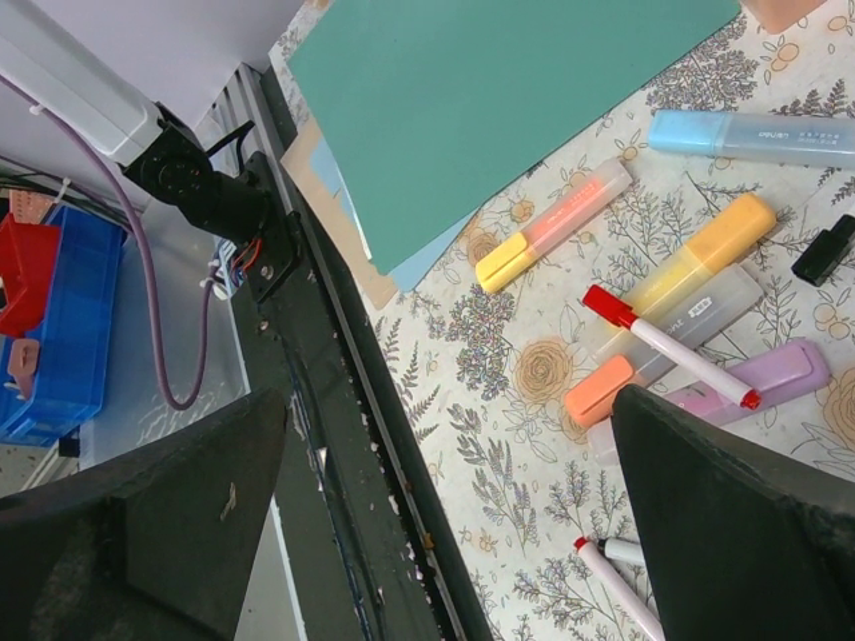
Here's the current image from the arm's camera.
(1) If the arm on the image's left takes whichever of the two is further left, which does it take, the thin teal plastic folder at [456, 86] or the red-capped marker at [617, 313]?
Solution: The thin teal plastic folder
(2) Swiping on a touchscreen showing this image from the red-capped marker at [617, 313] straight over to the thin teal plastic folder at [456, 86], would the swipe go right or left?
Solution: Left
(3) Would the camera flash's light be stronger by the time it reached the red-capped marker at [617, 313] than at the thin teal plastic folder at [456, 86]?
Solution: Yes
